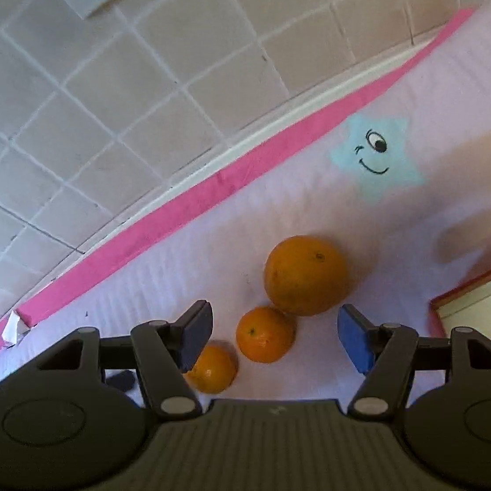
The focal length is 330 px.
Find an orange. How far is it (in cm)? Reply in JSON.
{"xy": [266, 330], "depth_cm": 21.7}
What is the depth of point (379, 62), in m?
0.291
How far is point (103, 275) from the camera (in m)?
0.335
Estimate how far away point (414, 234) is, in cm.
22.9
